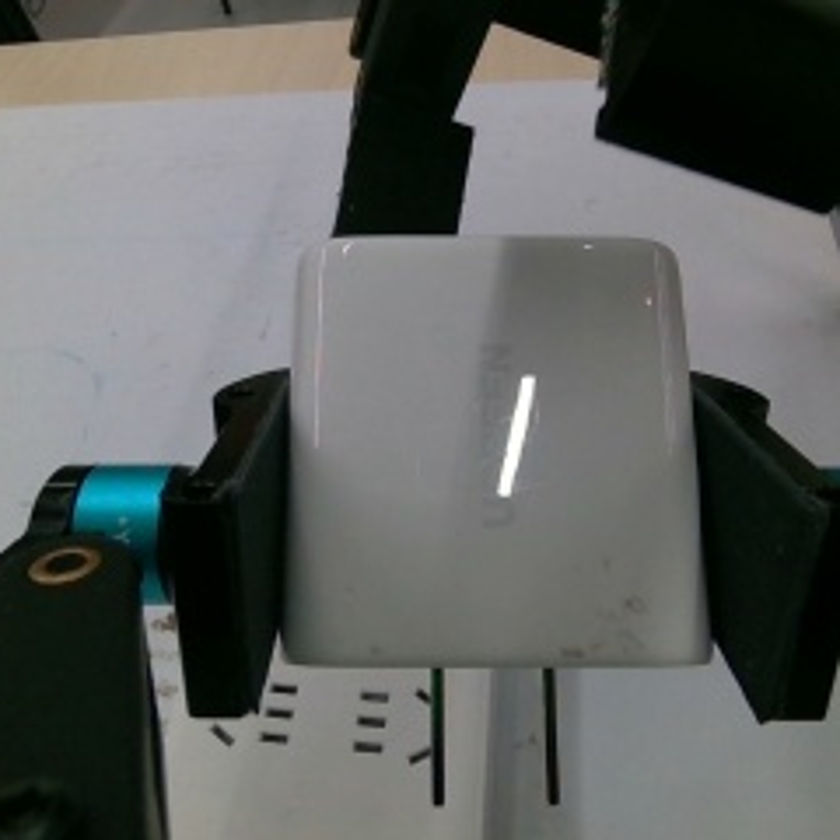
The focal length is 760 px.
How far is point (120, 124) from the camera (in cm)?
43.0
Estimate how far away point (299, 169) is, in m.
0.385
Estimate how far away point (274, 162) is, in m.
0.390
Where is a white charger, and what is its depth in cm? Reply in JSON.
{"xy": [498, 533], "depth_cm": 7.5}
